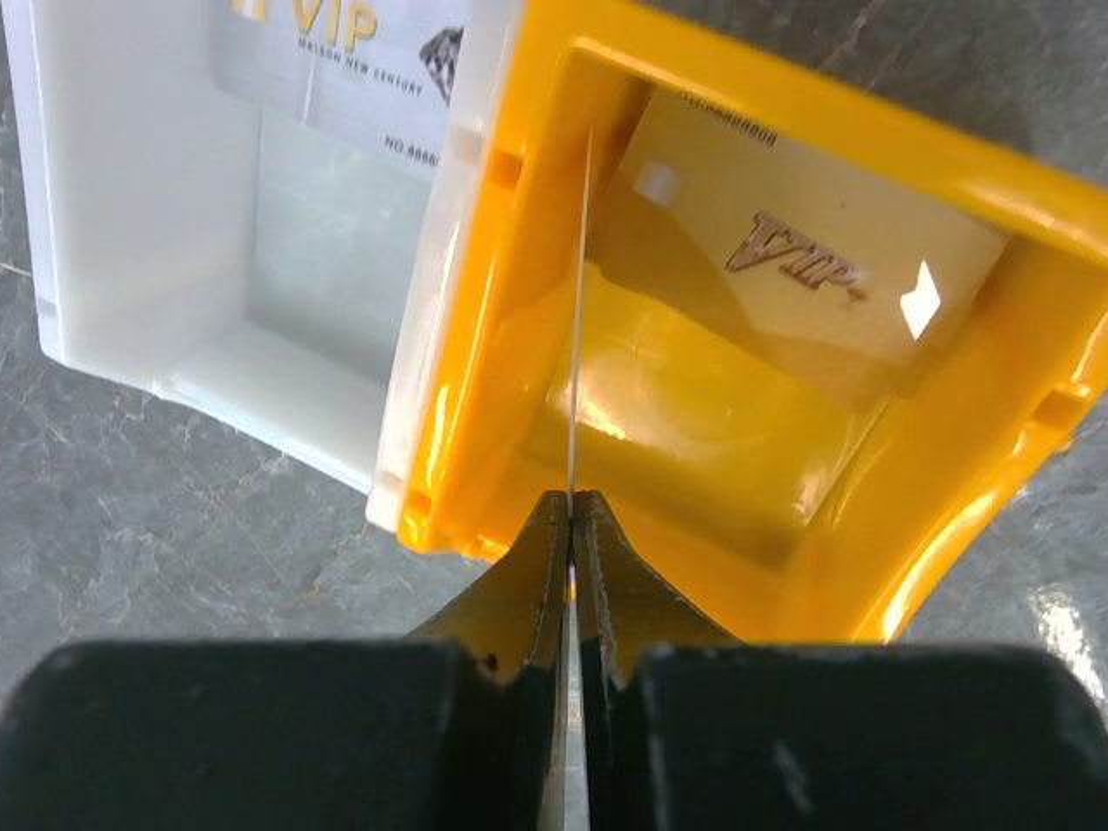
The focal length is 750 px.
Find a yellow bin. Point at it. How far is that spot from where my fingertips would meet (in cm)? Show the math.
Where the fingertips would meet: at (573, 504), depth ≈ 14.9 cm
Yellow bin: at (805, 492), depth ≈ 24.2 cm
Forward = object depth - fingertip depth = 24.2 - 14.9 = 9.3 cm
Right of the fingertips ≈ 7.4 cm
Down from the fingertips ≈ 0.7 cm
Distance = sqrt(forward^2 + right^2 + down^2) = sqrt(9.3^2 + 7.4^2 + 0.7^2) = 11.9 cm
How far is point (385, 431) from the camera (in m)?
0.186
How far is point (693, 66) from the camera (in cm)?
12.6
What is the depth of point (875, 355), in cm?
18.2
